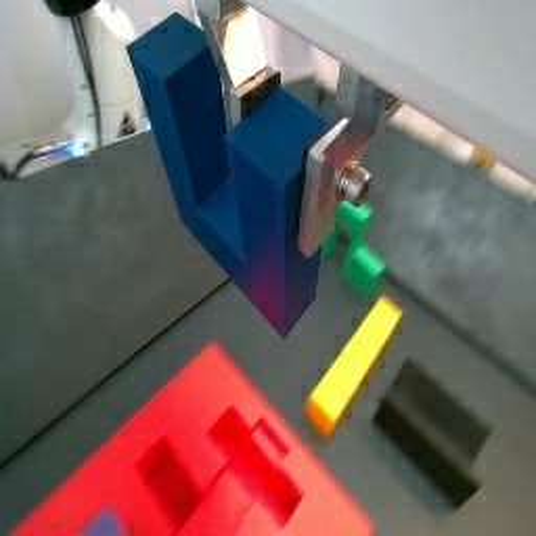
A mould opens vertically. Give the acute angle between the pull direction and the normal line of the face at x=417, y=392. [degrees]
49°
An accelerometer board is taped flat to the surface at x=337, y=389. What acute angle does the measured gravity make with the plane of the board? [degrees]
89°
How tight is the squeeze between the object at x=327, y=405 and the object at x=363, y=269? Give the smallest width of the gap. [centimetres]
3 cm
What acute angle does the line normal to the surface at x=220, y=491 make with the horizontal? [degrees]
89°
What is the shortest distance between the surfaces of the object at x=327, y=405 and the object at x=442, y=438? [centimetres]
3 cm
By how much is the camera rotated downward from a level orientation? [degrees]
41°
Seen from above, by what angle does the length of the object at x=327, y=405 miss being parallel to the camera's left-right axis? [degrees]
49°
